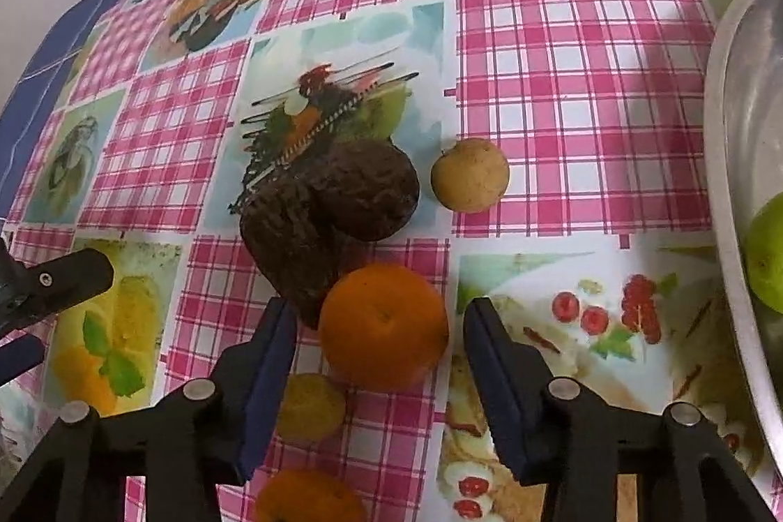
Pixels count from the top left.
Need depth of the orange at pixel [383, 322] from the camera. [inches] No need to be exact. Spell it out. five inches
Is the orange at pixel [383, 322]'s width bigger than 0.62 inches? yes
